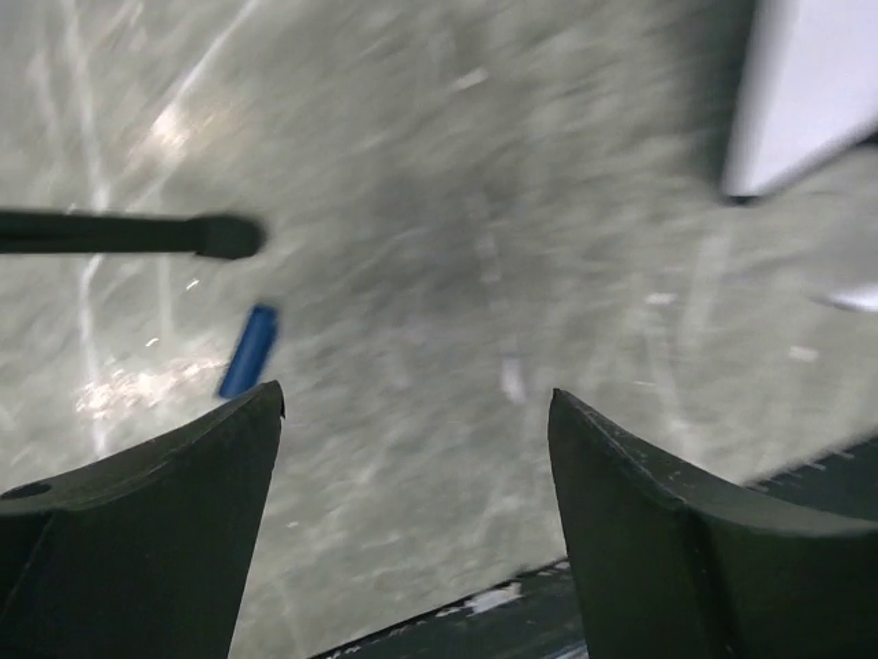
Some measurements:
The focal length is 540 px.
- In the approach direction, what's the distance between the fingertips and the board at x=808, y=83?
A) 42.1 cm
B) 22.7 cm
C) 12.2 cm
- C
- From the jaws, how far left or right is the small blue cap at x=247, y=350?
A) 7.5 cm right
B) 7.5 cm left
- B
- Determine whether the board at x=808, y=83 is positioned to the right of the gripper in the frame.
A) Yes
B) No
- A
- tcp to the small blue cap at x=247, y=350 along the approach axis, how far
A) 2.9 cm
B) 5.6 cm
C) 1.5 cm
- B
